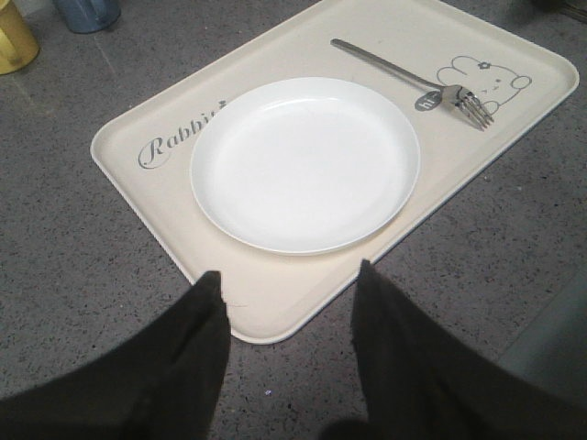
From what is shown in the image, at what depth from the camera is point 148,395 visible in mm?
66

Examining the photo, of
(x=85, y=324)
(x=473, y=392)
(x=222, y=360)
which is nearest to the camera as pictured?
(x=473, y=392)

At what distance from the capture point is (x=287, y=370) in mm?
282

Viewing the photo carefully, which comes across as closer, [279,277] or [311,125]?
[279,277]

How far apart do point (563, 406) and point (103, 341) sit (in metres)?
0.30

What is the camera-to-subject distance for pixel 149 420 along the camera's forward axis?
0.216 ft

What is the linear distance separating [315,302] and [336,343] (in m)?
0.03

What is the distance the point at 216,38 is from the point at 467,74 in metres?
0.27

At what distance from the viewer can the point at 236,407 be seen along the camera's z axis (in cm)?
27.3

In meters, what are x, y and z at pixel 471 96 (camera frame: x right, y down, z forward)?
(0.153, -0.089, 0.391)

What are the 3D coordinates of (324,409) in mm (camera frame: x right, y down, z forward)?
(18, 124, 267)

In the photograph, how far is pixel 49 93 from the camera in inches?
18.65

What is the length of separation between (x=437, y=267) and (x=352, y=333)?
0.08 meters

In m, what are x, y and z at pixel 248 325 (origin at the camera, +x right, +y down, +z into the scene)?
(-0.031, 0.084, 0.301)

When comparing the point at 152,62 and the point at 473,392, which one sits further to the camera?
the point at 152,62

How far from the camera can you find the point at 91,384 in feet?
0.22

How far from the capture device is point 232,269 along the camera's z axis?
328mm

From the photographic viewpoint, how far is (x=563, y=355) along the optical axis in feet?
0.89

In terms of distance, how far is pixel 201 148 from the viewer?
0.38m

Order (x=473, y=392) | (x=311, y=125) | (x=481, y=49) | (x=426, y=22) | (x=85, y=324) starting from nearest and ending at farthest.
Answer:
1. (x=473, y=392)
2. (x=85, y=324)
3. (x=311, y=125)
4. (x=481, y=49)
5. (x=426, y=22)

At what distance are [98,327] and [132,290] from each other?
0.107 feet

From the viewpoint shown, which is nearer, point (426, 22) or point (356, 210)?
point (356, 210)

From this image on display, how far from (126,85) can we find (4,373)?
28.8cm
